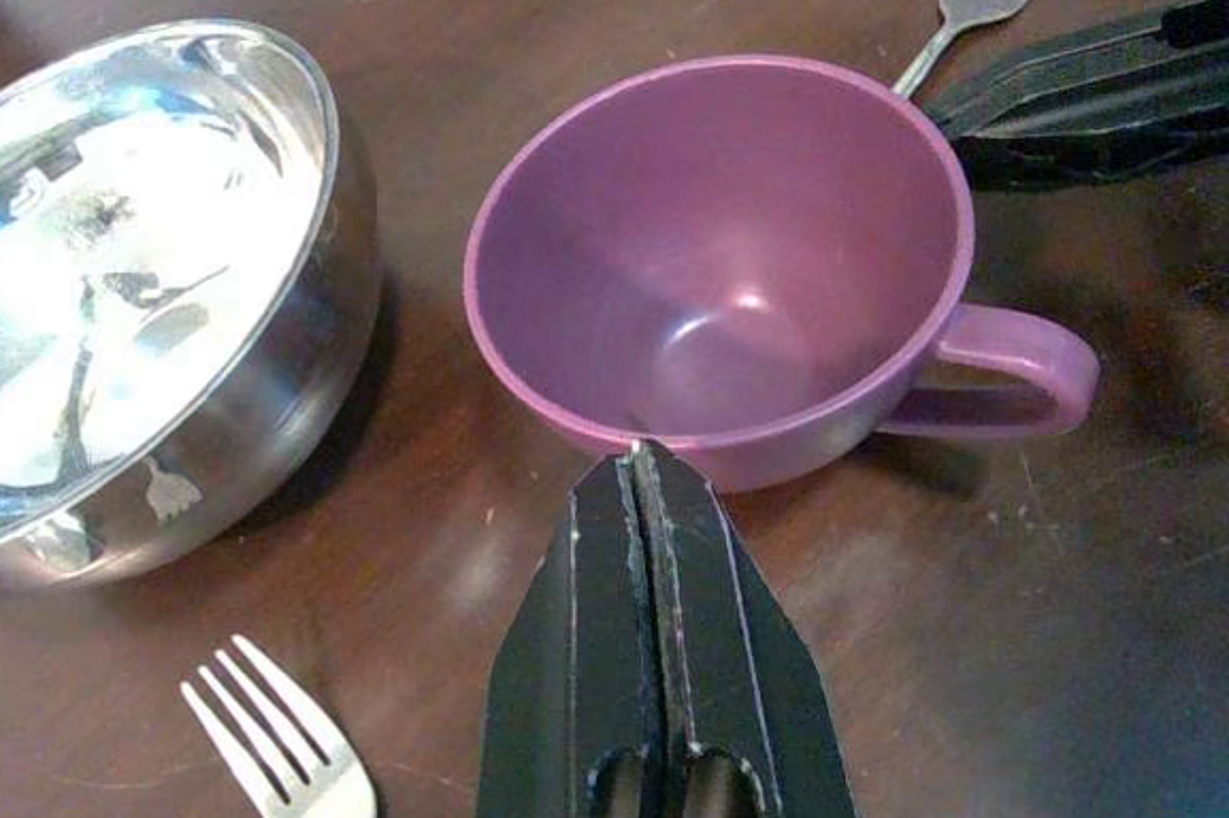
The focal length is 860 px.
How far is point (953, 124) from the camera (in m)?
0.18
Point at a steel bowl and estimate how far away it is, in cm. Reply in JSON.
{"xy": [124, 275], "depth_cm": 26.2}
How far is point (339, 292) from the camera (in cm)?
21.6
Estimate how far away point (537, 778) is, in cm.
6.5
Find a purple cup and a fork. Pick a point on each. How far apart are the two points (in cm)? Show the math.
Purple cup: at (720, 260), depth ~ 23.0 cm
Fork: at (299, 770), depth ~ 19.8 cm
Offset across the image ~ 16.0 cm
Depth offset = 23.0 - 19.8 = 3.2 cm
Straight-line distance = sqrt(offset across the image**2 + depth offset**2) = sqrt(16.0**2 + 3.2**2) = 16.3 cm
